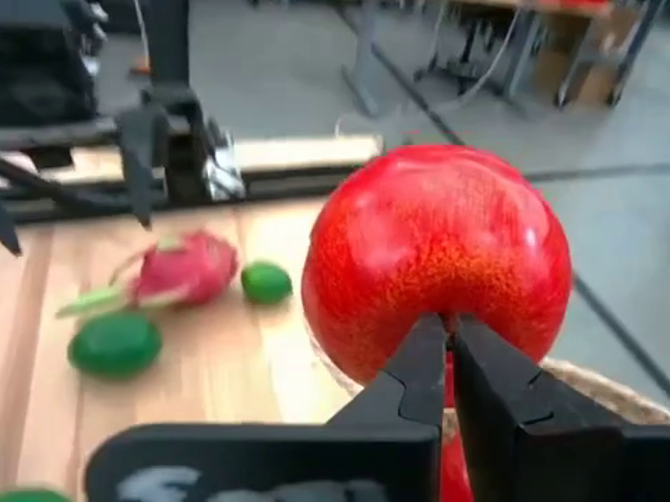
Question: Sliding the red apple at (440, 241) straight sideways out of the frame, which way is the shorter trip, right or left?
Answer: Right

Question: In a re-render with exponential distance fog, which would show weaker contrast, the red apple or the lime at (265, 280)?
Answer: The lime

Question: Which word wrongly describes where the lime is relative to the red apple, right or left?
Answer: Right

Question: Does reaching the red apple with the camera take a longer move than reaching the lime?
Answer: No

